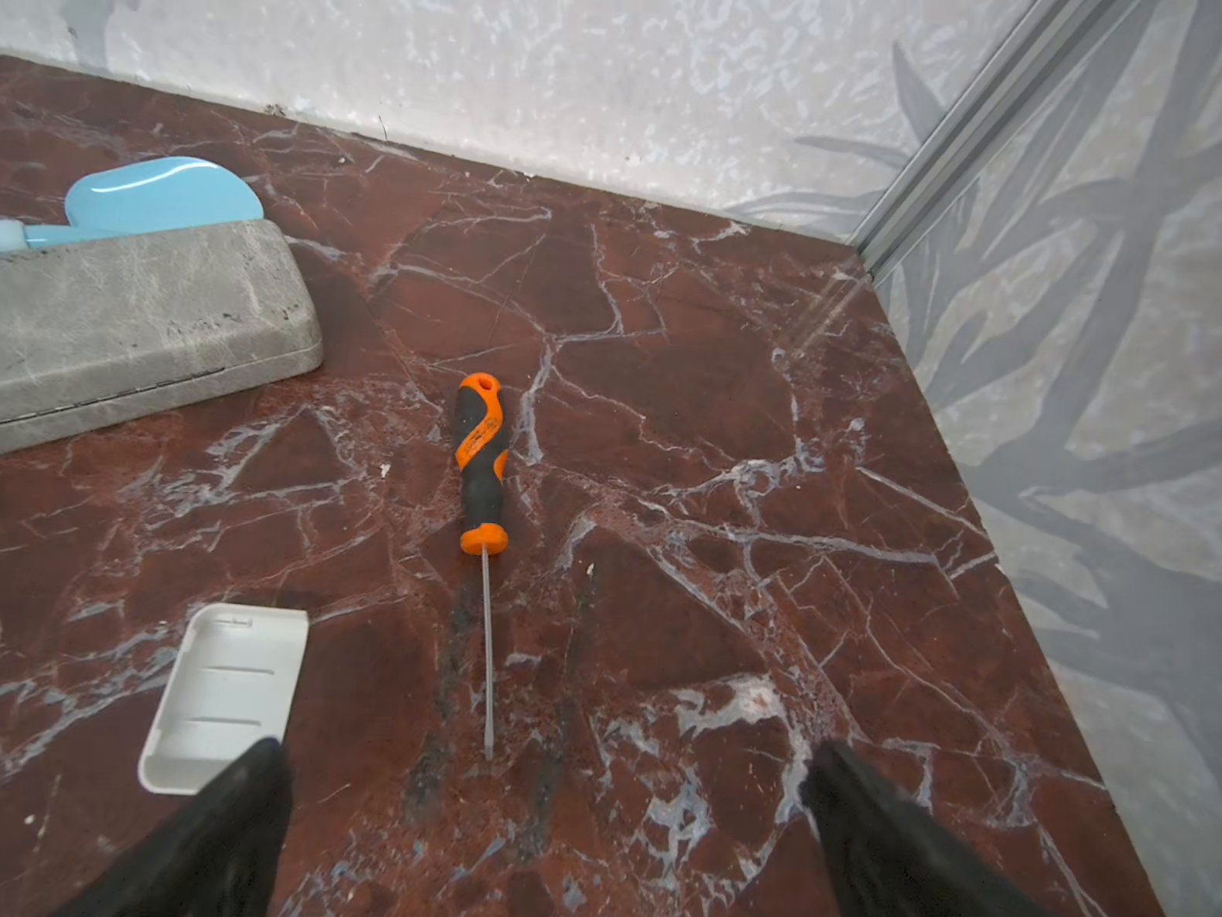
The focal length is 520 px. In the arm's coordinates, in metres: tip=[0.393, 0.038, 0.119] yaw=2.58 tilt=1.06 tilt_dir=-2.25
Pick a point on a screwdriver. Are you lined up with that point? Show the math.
Screwdriver: pixel (482, 435)
Going straight down, the gripper lands at: (478, 798)
Gap right in the picture ~ -0.007 m
Gap up in the picture ~ 0.135 m
Picture right, in the arm's axes = (cos(yaw), sin(yaw)) = (cos(2.58), sin(2.58)) = (-0.846, 0.533)
Picture up, in the arm's axes = (-sin(yaw), cos(yaw)) = (-0.533, -0.846)
Move = gap right * picture right + gap up * picture up = -0.007 * (-0.846, 0.533) + 0.135 * (-0.533, -0.846) = (-0.066, -0.118) m
New position = tip + move = (0.393, 0.038) + (-0.066, -0.118) = (0.327, -0.080) m
Distance to move = sqrt((-0.066)**2 + (-0.118)**2) = 0.135 m
Lined up (within 0.02 m)? 0.135 >= 0.02, so no
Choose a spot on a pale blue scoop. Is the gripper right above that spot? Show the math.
Pale blue scoop: pixel (163, 194)
Going straight down, the gripper lands at: (478, 798)
Gap right in the picture ~ -0.177 m
Gap up in the picture ~ 0.247 m
Picture right, in the arm's axes = (cos(yaw), sin(yaw)) = (cos(2.58), sin(2.58)) = (-0.846, 0.533)
Picture up, in the arm's axes = (-sin(yaw), cos(yaw)) = (-0.533, -0.846)
Move = gap right * picture right + gap up * picture up = -0.177 * (-0.846, 0.533) + 0.247 * (-0.533, -0.846) = (0.018, -0.303) m
New position = tip + move = (0.393, 0.038) + (0.018, -0.303) = (0.411, -0.265) m
Distance to move = sqrt(0.018**2 + (-0.303)**2) = 0.304 m
Lined up (within 0.02 m)? 0.304 >= 0.02, so no
